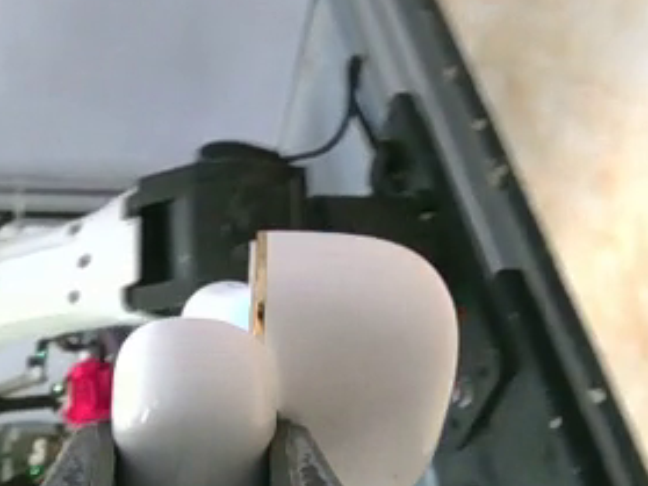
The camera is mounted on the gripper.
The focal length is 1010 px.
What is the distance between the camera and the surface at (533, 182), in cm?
43.9 cm.

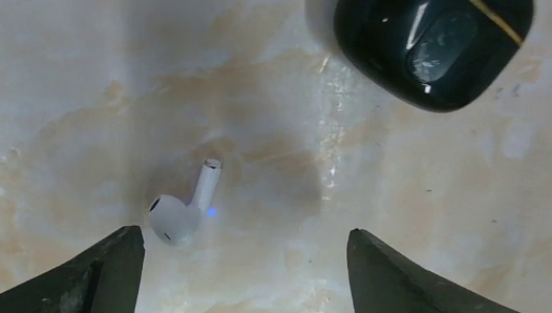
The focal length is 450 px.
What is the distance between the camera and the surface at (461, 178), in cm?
17.6 cm.

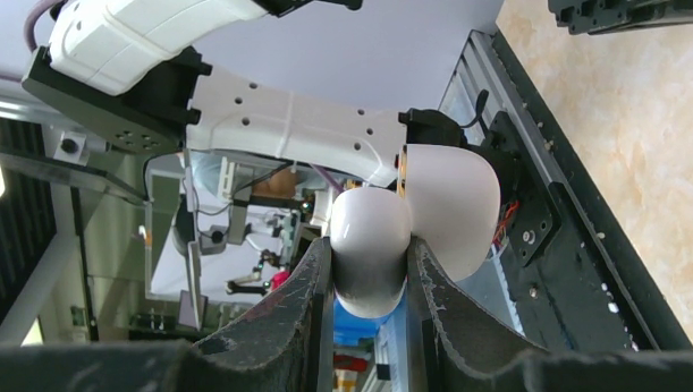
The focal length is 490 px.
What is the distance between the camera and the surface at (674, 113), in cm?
32.8 cm.

